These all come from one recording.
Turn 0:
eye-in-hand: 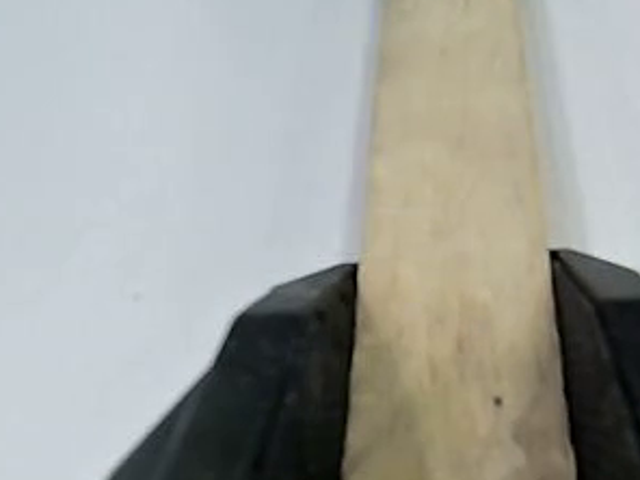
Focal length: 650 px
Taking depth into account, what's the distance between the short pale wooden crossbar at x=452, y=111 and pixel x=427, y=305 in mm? 40 mm
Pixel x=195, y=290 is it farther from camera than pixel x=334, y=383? yes
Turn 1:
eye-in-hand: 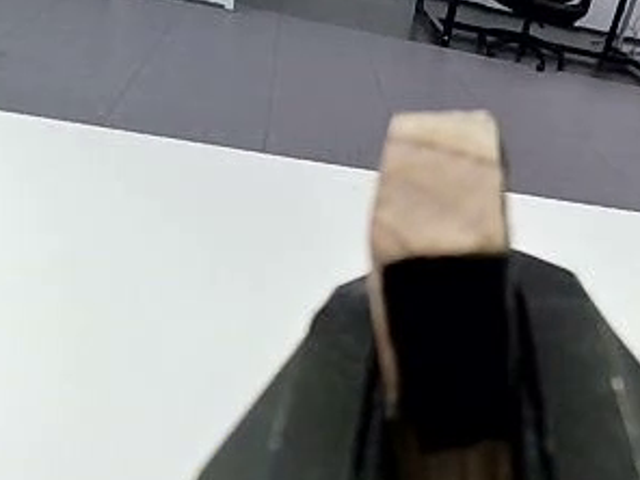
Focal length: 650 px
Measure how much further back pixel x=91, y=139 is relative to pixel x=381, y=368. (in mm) 338 mm
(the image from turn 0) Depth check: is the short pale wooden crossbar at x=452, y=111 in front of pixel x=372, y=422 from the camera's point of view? no
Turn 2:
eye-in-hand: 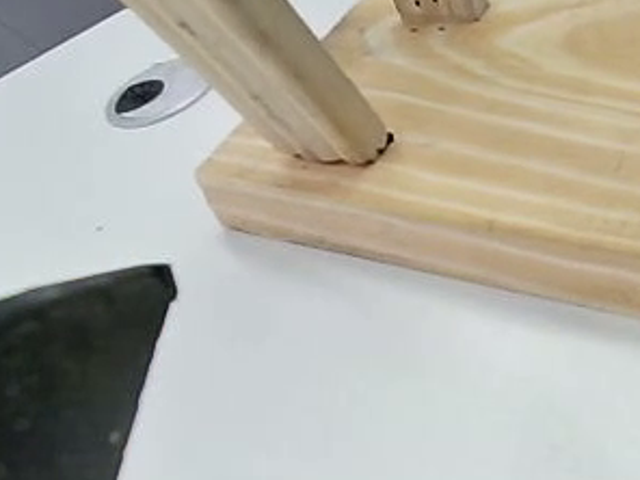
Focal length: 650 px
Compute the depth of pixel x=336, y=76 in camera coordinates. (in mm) 198 mm
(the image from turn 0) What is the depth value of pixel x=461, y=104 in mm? 113 mm
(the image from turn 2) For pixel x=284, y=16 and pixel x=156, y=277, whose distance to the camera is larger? pixel x=284, y=16
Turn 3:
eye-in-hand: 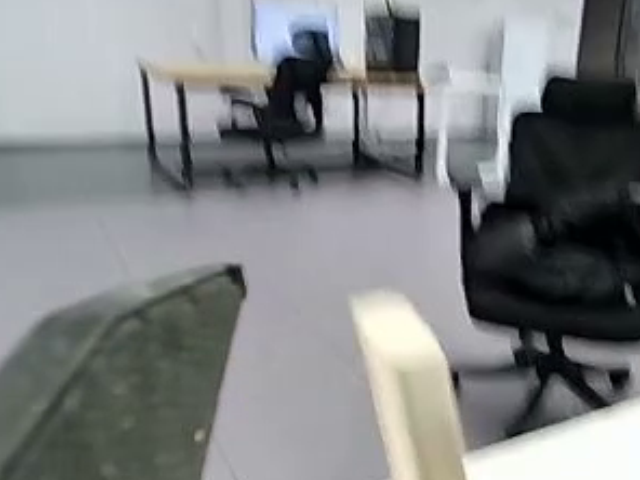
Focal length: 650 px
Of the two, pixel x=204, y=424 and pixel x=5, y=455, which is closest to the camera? pixel x=5, y=455
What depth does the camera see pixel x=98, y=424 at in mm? 67 mm
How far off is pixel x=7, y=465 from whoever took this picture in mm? 57 mm
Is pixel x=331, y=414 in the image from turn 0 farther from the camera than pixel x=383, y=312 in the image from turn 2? no
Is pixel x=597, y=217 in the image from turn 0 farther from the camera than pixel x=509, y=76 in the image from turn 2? no
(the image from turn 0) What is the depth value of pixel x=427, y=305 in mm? 91 mm
